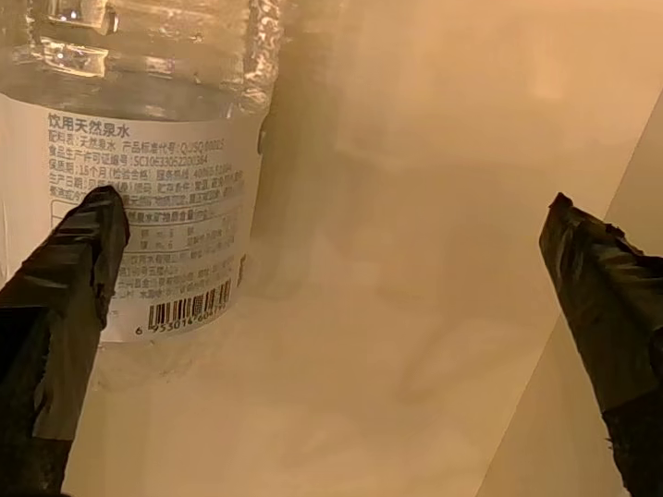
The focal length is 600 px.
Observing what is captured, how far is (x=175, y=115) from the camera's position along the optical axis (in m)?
0.139

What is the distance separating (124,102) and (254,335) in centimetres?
11.9

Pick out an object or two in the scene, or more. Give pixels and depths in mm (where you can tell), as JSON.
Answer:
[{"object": "bare drawer floor", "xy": [380, 326]}, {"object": "bottle", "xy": [122, 95], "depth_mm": 136}]

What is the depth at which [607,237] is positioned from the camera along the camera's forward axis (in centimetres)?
11.9

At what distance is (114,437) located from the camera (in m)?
0.257

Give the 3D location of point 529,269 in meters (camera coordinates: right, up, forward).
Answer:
(0.067, -0.007, 0.210)

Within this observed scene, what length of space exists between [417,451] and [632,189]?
0.142m

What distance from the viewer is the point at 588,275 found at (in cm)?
11.6

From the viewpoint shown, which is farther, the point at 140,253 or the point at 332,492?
the point at 332,492

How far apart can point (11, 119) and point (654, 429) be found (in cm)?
14.1

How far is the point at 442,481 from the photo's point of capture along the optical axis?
10.80 inches

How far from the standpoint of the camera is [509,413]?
0.250 meters

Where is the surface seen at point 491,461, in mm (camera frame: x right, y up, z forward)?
(69, -93, 265)

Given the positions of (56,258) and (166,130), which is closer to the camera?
(56,258)

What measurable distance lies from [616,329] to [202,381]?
17.6cm

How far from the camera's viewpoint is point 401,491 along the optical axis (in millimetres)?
279

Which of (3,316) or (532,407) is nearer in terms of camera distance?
(3,316)

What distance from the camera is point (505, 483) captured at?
0.830ft
